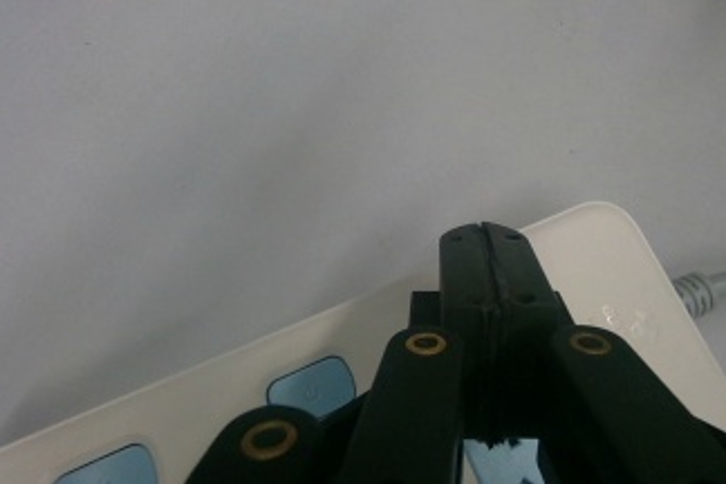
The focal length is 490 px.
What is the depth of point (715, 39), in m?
0.20
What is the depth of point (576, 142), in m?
0.17
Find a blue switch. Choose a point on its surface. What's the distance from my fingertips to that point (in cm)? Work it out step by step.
Where the fingertips would meet: pixel (476, 265), depth ≈ 11.4 cm
Blue switch: pixel (115, 478), depth ≈ 9.7 cm
Forward = object depth - fingertip depth = 9.7 - 11.4 = -1.7 cm
Right of the fingertips ≈ -7.4 cm
Down from the fingertips ≈ 4.2 cm
Distance = √(forward² + right² + down²) = √((-1.7)² + (-7.4)² + 4.2²) = 8.7 cm
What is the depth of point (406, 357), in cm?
6.7
